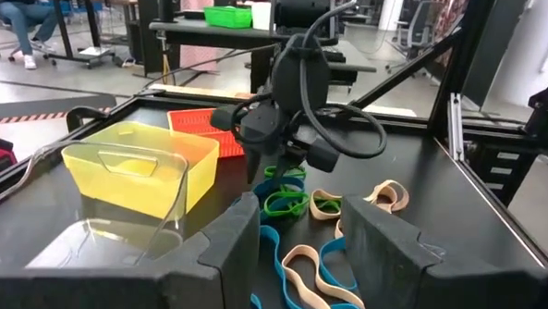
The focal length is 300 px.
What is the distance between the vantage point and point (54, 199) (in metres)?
0.41

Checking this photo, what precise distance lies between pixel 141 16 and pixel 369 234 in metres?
3.80

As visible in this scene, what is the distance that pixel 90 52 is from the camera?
13.399 ft

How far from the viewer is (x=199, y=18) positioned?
117.3 cm

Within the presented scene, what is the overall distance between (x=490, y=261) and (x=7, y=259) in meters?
0.55

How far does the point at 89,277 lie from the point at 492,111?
415.5 cm

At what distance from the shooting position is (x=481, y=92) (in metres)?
3.49

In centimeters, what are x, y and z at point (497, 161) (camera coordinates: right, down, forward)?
(52.3, 1.6, 69.3)

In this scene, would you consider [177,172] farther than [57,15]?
No

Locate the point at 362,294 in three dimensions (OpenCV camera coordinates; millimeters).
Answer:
(25, 40, 86)

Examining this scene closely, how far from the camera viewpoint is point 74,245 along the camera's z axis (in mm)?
338

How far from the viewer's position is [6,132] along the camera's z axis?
2244mm

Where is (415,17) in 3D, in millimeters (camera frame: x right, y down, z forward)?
(2080, -2021, 4366)

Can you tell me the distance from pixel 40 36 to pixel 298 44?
4810 millimetres

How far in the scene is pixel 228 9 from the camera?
98.4 centimetres

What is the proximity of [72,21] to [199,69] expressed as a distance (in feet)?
7.42

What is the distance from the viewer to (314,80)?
0.995 ft

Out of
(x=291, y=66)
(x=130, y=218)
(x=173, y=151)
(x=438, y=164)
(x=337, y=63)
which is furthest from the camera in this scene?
(x=337, y=63)

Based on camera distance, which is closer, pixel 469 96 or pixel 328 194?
pixel 328 194

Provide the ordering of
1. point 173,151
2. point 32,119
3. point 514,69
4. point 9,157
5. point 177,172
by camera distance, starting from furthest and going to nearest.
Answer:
point 514,69 → point 32,119 → point 9,157 → point 173,151 → point 177,172

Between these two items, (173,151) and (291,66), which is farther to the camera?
(173,151)

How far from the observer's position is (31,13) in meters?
3.54

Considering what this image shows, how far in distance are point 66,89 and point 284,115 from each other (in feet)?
11.94
